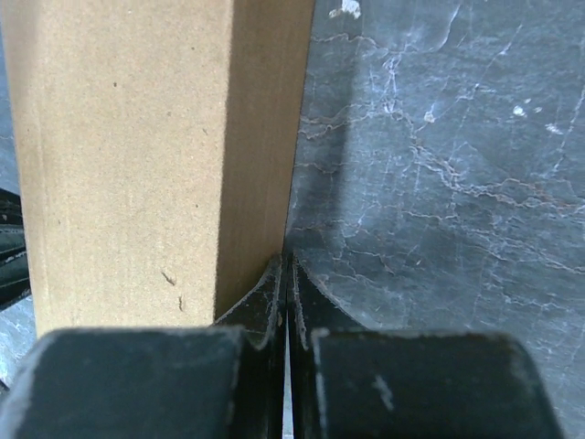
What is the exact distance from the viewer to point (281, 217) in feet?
0.460

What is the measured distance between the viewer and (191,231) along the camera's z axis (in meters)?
0.104

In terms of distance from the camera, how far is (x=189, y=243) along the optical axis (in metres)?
0.105

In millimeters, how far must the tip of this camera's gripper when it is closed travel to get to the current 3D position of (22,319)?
234

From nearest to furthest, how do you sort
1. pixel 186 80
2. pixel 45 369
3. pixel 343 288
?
1. pixel 45 369
2. pixel 186 80
3. pixel 343 288

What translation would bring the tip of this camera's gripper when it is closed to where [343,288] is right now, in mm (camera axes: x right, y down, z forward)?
(24, 10, -3)

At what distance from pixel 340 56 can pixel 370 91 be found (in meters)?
0.017

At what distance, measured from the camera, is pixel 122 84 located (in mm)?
103

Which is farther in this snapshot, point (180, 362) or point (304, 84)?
point (304, 84)

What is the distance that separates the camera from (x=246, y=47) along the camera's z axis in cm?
9.4

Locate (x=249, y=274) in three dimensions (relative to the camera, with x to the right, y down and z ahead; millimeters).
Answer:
(-14, 19, 122)

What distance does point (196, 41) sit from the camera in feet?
0.299

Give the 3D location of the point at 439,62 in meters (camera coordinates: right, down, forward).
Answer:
(0.047, -0.050, 0.113)

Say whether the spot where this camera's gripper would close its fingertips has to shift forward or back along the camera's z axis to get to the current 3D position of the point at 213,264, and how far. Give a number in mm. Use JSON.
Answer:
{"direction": "back", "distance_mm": 45}

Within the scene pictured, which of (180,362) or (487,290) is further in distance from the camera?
(487,290)

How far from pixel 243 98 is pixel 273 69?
18 mm

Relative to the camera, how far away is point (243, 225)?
0.112 metres

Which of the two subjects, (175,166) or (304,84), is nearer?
(175,166)

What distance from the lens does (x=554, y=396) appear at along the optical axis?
0.030m

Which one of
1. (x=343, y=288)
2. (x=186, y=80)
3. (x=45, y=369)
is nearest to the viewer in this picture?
(x=45, y=369)

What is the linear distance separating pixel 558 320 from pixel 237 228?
109mm

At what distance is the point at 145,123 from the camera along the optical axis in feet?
0.337

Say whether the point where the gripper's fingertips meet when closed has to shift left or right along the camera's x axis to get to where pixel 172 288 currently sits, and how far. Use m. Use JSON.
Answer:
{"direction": "left", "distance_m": 0.035}

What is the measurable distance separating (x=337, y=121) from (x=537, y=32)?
6.4 centimetres

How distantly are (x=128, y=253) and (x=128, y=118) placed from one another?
1.69 inches

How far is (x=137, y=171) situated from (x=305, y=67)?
7.0 centimetres

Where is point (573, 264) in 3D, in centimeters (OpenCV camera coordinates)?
(8.9, 1.4, 11.1)
